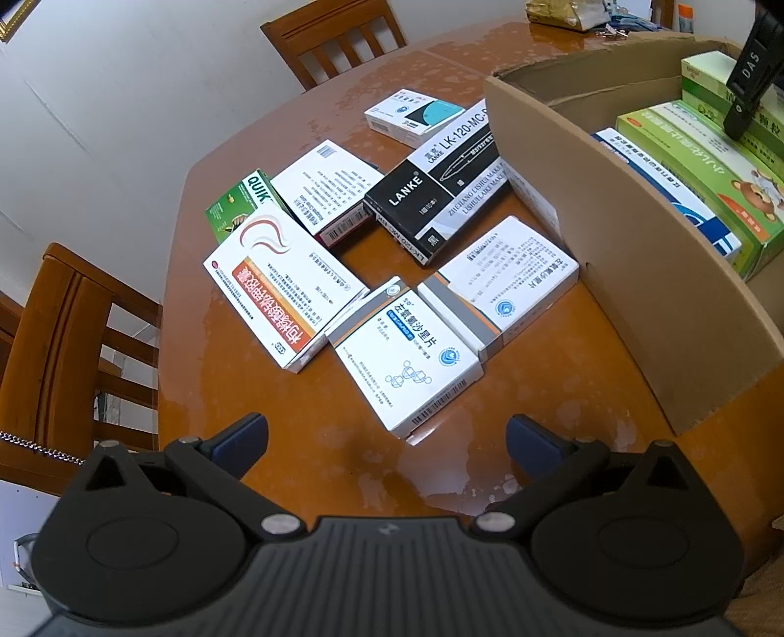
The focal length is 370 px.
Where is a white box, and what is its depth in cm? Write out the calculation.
Location: (406, 361)
Edges: (359, 387), (442, 321)
Apparent size = sqrt((442 - 359)^2 + (387 - 321)^2) = 106 px
Actual size ≈ 5.6 cm
Distance = focal length * actual size / apparent size = 370 * 5.6 / 106 = 19.5 cm
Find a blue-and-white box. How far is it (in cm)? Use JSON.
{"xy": [657, 175], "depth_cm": 15.8}
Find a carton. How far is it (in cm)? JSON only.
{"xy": [700, 332], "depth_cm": 9.1}
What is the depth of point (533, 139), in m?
0.15
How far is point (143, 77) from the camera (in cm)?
68.0
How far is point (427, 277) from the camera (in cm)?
23.5
